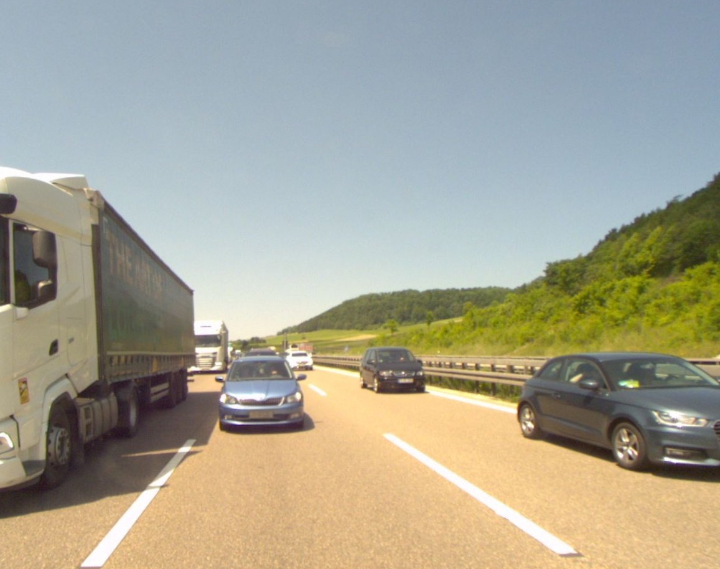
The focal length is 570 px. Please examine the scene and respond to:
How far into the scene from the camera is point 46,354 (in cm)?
572

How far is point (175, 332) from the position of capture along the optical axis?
15.4m

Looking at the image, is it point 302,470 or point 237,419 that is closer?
point 302,470

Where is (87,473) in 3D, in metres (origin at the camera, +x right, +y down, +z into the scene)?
(-3.89, 2.65, 7.21)

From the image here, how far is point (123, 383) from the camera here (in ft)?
30.0

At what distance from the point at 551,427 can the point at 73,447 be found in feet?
22.1

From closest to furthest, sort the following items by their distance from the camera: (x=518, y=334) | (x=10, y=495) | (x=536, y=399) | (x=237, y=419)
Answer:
(x=10, y=495) → (x=536, y=399) → (x=237, y=419) → (x=518, y=334)

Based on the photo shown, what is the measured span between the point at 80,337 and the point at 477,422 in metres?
8.80

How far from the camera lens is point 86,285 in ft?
24.1

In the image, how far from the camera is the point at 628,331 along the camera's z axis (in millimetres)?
55189

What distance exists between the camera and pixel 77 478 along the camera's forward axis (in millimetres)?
6862

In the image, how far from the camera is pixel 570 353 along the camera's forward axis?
56.9 m

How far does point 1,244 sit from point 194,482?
3.65m

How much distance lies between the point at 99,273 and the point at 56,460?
316 centimetres

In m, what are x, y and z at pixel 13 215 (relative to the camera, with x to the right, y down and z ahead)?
(-3.51, -0.72, 5.29)

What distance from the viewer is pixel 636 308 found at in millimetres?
59477

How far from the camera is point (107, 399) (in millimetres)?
9273

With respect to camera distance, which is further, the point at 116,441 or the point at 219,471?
the point at 116,441

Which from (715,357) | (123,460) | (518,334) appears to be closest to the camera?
(123,460)

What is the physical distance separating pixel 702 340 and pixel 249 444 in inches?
1712

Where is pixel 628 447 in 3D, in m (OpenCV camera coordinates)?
(3.08, 1.98, 7.25)

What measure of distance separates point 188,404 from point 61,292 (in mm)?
11584

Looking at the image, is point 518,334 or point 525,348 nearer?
point 525,348
